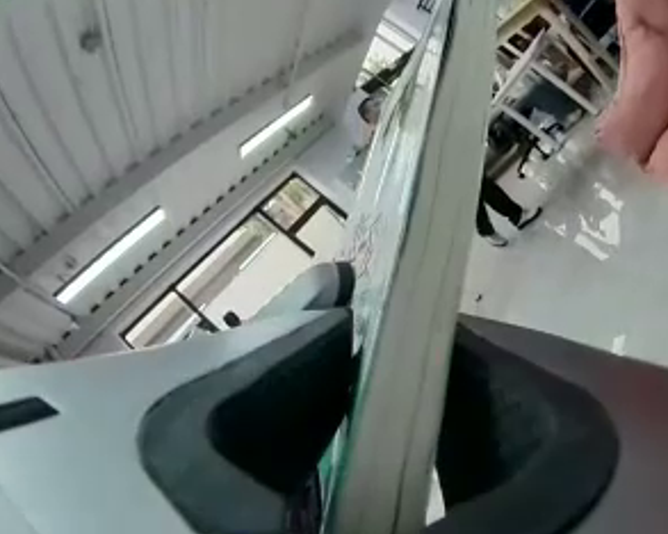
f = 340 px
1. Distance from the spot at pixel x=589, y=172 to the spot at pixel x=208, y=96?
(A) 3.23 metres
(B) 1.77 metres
(A)
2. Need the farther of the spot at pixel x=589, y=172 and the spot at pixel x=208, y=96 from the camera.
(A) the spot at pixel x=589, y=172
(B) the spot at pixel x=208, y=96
(B)
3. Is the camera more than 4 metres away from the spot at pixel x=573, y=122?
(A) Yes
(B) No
(B)
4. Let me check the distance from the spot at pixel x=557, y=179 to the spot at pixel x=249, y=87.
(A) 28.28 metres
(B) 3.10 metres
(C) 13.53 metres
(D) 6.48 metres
(B)
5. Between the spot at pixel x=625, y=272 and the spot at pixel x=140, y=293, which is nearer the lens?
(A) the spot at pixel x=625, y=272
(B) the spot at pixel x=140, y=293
(A)
